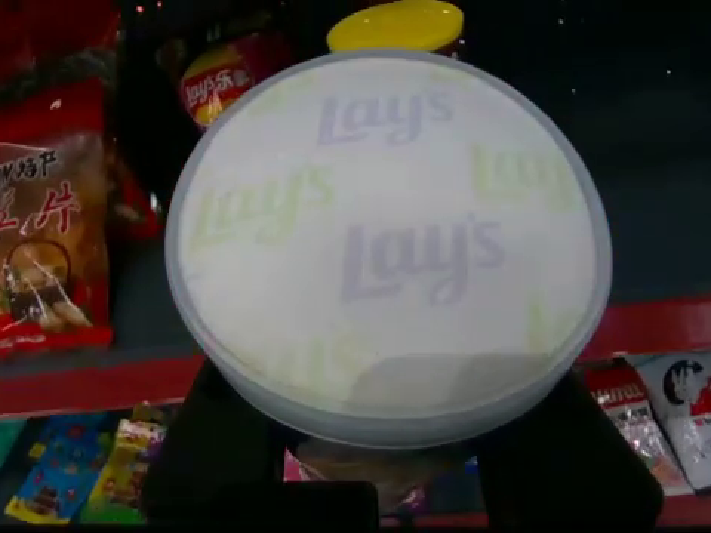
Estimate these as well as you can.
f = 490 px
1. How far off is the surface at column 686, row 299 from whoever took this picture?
About 32.6 centimetres.
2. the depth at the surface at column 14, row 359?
About 41.2 centimetres.
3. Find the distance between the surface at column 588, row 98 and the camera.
About 54.0 centimetres.
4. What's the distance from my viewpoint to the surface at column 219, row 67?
About 44.8 centimetres.
